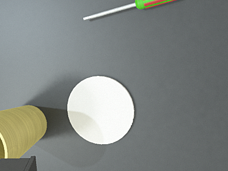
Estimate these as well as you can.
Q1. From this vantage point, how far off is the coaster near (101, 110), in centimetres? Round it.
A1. 42 centimetres from the camera.

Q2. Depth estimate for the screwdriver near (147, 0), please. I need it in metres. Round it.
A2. Maybe 0.37 metres.

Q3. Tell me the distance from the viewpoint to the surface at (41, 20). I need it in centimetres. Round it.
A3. Its depth is about 42 centimetres.

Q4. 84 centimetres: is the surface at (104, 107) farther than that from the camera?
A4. no

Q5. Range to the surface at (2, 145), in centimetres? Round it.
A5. Approximately 42 centimetres.

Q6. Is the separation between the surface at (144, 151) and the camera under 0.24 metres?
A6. no

